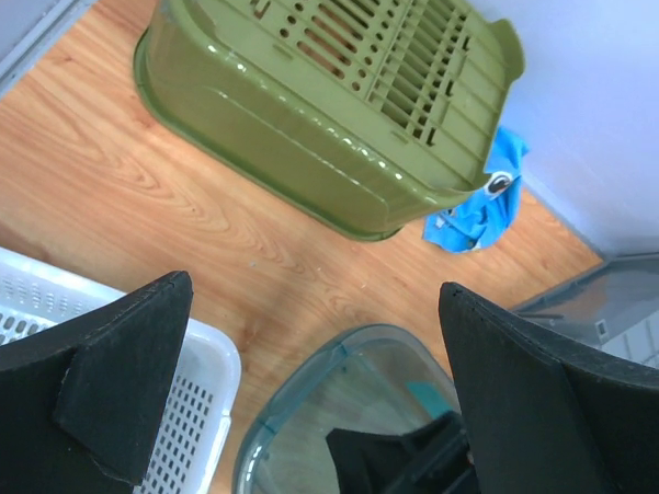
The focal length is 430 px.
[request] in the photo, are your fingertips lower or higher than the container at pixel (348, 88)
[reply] lower
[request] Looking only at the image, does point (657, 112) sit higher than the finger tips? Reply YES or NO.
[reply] YES
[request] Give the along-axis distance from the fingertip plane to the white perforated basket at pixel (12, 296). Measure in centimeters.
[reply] 9.9 cm
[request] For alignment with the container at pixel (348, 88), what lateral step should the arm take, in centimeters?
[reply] right 2.4 cm
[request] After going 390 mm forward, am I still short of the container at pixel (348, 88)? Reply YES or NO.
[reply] NO
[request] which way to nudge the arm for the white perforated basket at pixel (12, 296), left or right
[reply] left
